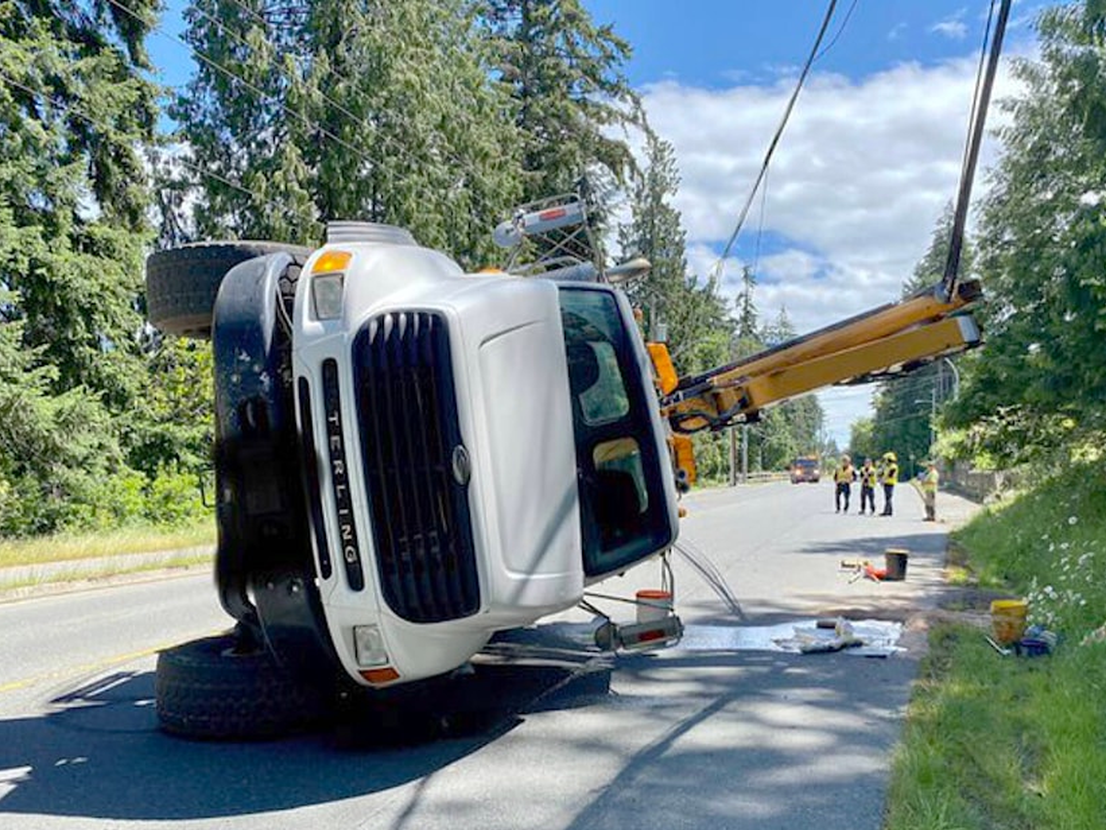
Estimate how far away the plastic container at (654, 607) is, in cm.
628.9
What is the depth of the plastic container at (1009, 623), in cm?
686.3
